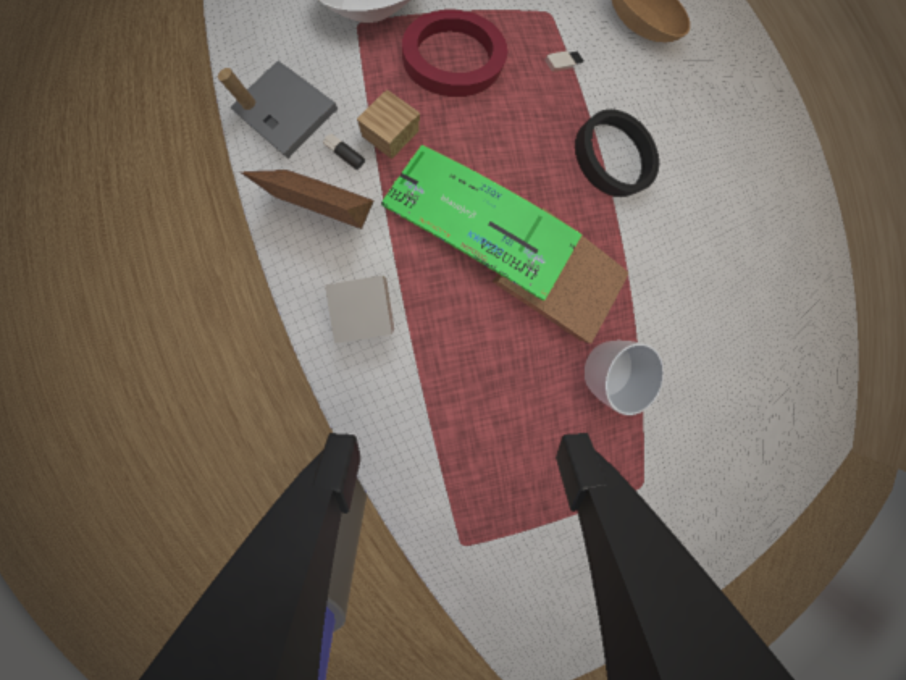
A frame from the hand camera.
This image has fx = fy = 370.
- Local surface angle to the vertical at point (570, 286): 90°
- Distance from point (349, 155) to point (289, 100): 9.1 cm
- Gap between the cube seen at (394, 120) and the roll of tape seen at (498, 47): 4.1 cm
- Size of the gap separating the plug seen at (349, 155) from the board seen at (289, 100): 1.9 cm
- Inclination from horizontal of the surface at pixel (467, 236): 11°
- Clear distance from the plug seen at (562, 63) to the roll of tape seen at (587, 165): 6.6 cm
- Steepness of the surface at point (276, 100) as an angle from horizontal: 0°
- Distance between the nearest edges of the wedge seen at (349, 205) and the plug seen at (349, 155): 2.0 cm
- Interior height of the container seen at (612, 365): 5.0 cm
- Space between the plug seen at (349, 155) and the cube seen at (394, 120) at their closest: 1.6 cm
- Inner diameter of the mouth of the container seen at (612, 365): 6.4 cm
